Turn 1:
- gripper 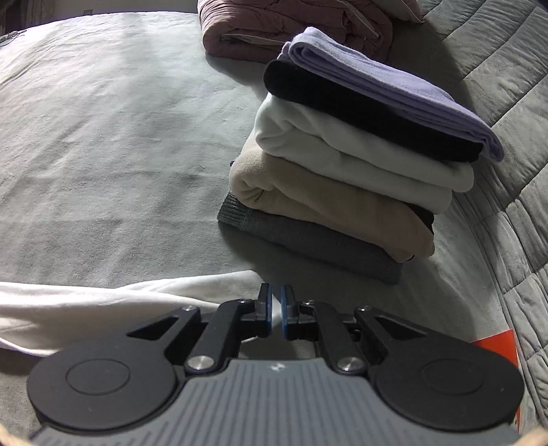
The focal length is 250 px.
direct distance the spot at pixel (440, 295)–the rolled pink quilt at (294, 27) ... 62.3 centimeters
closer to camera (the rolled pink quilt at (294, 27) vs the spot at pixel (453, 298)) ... the spot at pixel (453, 298)
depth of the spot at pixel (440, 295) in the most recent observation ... 26.1 centimeters
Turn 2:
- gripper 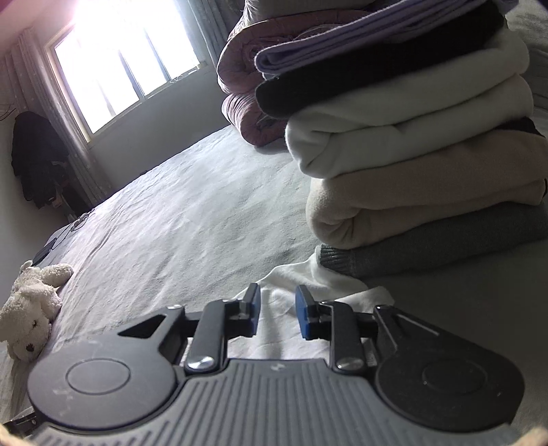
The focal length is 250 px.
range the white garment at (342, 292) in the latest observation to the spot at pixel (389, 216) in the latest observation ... 6.2 centimeters
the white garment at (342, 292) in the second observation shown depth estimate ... 17.3 centimeters
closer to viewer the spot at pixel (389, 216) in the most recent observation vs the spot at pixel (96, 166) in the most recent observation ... the spot at pixel (389, 216) in the most recent observation
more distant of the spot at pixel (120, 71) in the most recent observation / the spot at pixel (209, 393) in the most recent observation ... the spot at pixel (120, 71) in the most recent observation
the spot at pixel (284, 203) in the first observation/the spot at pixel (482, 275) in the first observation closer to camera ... the spot at pixel (284, 203) in the first observation
